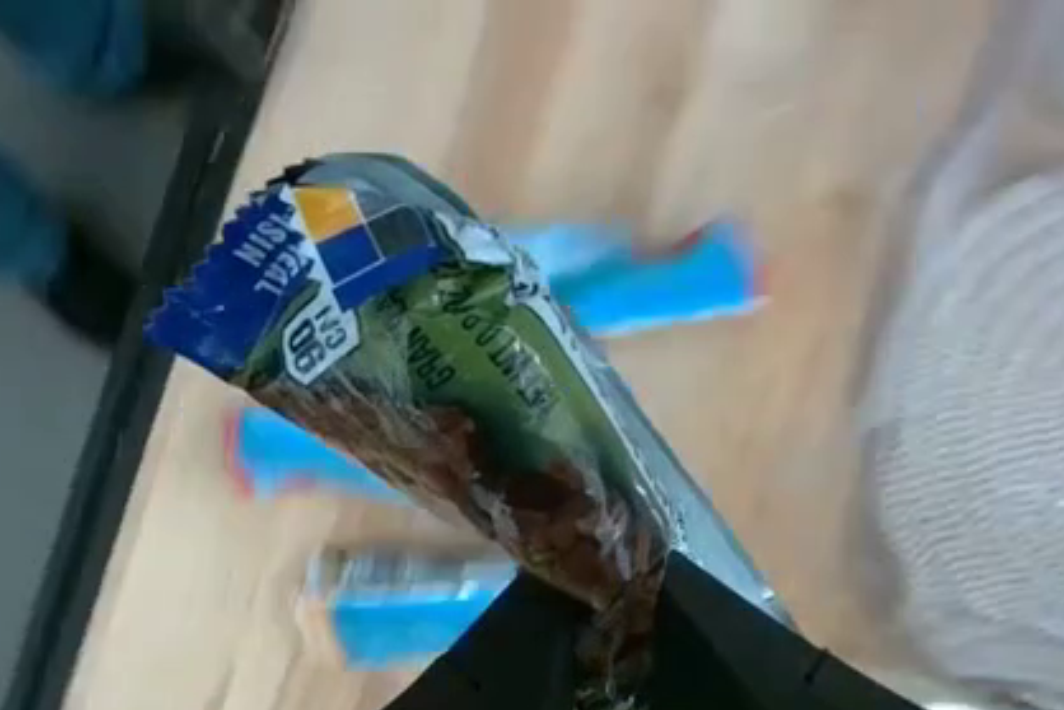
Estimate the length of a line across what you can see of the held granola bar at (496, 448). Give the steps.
True size: about 6.2 cm
Opposite edges: (243, 206), (655, 600)
Size in the image = sqrt((655 - 243)^2 + (600 - 206)^2) = 570 px
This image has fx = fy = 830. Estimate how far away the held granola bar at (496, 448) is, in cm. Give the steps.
Distance = focal length * true size / size in the image = 830 * 6.2 / 570 = 9.0 cm
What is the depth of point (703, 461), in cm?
28.4
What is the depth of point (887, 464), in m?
0.28
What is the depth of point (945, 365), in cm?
27.7
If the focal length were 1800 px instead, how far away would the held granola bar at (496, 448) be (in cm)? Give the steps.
Distance = focal length * true size / size in the image = 1800 * 6.2 / 570 = 19.6 cm
